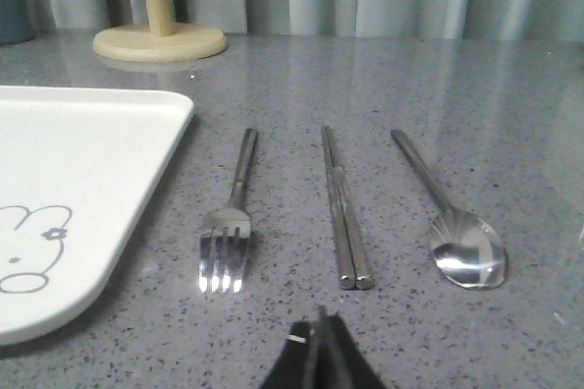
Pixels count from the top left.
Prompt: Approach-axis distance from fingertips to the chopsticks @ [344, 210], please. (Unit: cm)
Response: Projected onto the approach axis, the distance from the fingertips to the chopsticks @ [344, 210] comes to 15.5 centimeters.

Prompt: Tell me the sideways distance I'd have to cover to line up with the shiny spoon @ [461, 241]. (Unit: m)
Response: With respect to the gripper tips, the lateral displacement of the shiny spoon @ [461, 241] is 0.075 meters to the right.

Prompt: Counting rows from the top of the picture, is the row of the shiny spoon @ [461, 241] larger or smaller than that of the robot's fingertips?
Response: The row number is smaller for the shiny spoon @ [461, 241].

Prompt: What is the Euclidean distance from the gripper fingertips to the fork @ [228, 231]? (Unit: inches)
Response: Measured at the fingertips, my distance to the fork @ [228, 231] is 5.0 inches.

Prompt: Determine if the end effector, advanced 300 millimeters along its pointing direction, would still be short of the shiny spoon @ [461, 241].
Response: No

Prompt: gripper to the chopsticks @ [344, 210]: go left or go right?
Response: Measured against the claw, the chopsticks @ [344, 210] lies right.

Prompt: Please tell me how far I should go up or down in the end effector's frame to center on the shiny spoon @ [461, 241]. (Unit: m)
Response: The up/down move of the end effector in its own frame that lines it up with the shiny spoon @ [461, 241] is 0.026 meters down.

